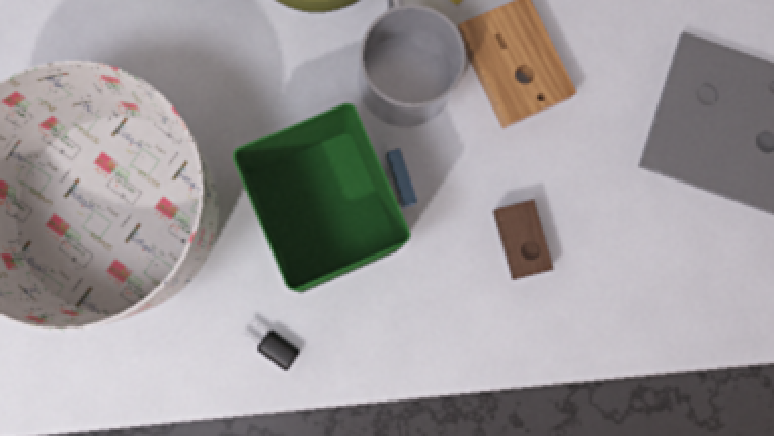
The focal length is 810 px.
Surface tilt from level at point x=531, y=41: 0°
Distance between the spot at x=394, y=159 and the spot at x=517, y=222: 12.5 cm
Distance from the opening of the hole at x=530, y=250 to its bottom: 0.8 cm
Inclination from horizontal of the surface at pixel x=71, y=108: 86°
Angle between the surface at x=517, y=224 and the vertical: 90°
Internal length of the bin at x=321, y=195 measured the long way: 12.0 cm
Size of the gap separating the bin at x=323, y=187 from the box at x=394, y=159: 1.5 cm
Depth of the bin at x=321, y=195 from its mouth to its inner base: 11.0 cm
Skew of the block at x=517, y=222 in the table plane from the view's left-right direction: 76°
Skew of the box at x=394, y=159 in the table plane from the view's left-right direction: 72°
